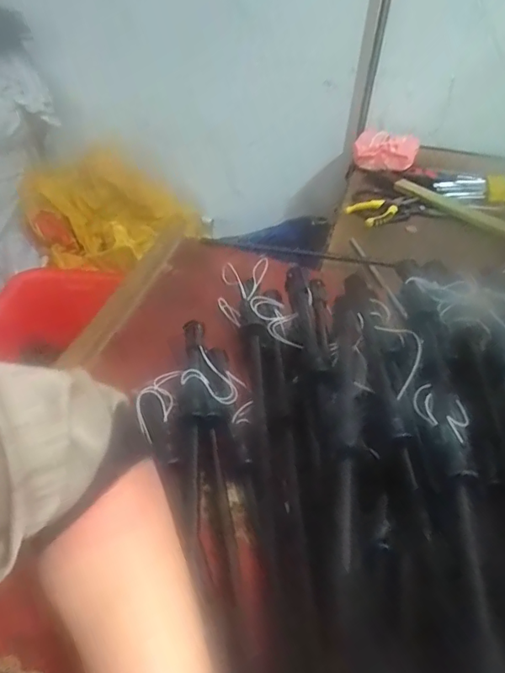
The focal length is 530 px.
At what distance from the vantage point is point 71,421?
23.9cm

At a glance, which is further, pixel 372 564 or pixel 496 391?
pixel 496 391

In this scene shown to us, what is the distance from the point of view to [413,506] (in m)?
0.388

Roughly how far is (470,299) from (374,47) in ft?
2.434

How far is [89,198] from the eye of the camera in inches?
49.99

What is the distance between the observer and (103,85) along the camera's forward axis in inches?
44.24

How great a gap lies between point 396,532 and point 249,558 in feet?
0.373

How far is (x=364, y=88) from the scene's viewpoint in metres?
1.097

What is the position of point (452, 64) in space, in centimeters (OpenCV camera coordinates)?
(38.2, -52.1, 101.4)

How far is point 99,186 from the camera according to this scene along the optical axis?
4.138ft

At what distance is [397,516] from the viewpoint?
392 mm

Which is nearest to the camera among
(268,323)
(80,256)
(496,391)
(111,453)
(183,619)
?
(111,453)

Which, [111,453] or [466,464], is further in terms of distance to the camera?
[466,464]

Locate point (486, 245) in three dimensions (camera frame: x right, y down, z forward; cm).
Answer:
(36.9, -14.4, 83.5)

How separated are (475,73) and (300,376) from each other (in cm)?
83.7

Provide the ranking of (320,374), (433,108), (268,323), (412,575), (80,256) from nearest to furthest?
(412,575), (320,374), (268,323), (433,108), (80,256)

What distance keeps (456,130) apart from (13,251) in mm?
1114

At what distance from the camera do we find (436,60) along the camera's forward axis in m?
1.018

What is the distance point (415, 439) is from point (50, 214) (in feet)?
3.792

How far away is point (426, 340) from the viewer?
48.3 centimetres

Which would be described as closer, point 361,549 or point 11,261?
point 361,549

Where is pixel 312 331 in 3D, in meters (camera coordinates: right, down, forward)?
(0.059, -0.005, 0.523)

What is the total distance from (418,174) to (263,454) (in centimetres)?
72.5
